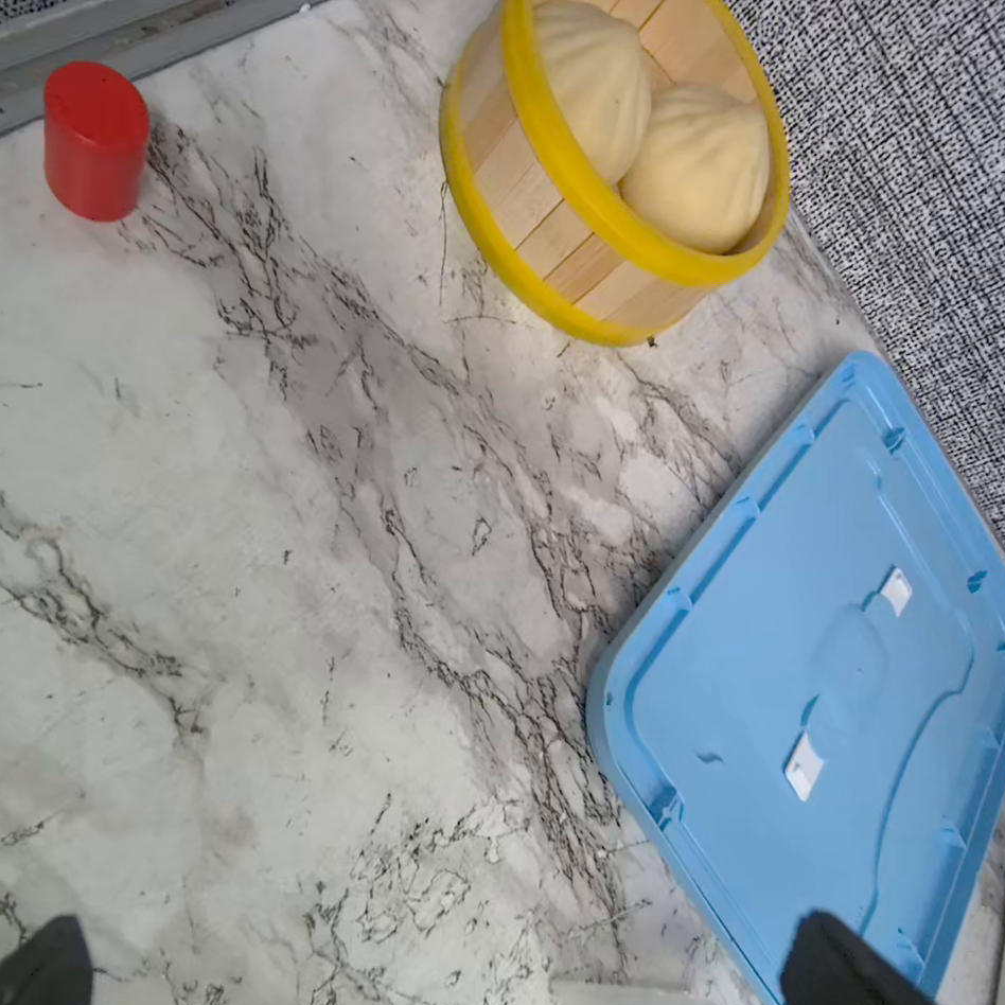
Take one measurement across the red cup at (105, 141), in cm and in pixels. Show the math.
Real span ~ 3.1 cm
Opposite edges: (45, 141), (147, 141)
Span in pixels = 147 - 45 = 102 px
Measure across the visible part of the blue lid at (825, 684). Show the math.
Real span ~ 24.6 cm
Opposite edges: (709, 518), (972, 894)
Span in pixels = sqrt((972 - 709)**2 + (894 - 518)**2) = 459 px
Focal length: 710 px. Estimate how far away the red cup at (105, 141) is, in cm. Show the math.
Depth = focal length * real span / span in pixels = 710 * 3.1 / 102 = 21.6 cm
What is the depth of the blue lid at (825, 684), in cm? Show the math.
Depth = focal length * real span / span in pixels = 710 * 24.6 / 459 = 38.1 cm
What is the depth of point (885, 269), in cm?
50.0
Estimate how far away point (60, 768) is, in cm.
21.2
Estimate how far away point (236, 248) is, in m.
0.272
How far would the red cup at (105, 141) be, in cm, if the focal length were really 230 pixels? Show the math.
Depth = focal length * real span / span in pixels = 230 * 3.1 / 102 = 7.0 cm
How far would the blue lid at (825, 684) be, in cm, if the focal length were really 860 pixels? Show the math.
Depth = focal length * real span / span in pixels = 860 * 24.6 / 459 = 46.1 cm
